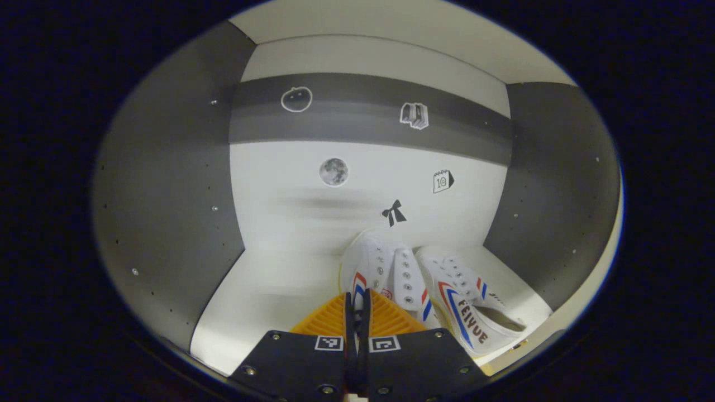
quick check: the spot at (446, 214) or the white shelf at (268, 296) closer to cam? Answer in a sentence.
When the spot at (446, 214) and the white shelf at (268, 296) are compared by distance to the camera, the closer is the white shelf at (268, 296).
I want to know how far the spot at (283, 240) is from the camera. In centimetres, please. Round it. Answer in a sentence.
The estimated depth of the spot at (283, 240) from the camera is 29 centimetres.
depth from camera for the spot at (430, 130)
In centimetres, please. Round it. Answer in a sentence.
The depth of the spot at (430, 130) is 23 centimetres.
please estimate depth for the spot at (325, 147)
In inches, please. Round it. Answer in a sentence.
Looking through the camera, the spot at (325, 147) is about 9 inches away.
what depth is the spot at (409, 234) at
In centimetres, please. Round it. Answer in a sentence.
Relative to the camera, the spot at (409, 234) sits at a depth of 30 centimetres.
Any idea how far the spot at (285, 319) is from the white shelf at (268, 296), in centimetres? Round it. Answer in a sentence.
Going straight from the spot at (285, 319) to the white shelf at (268, 296) covers 5 centimetres.
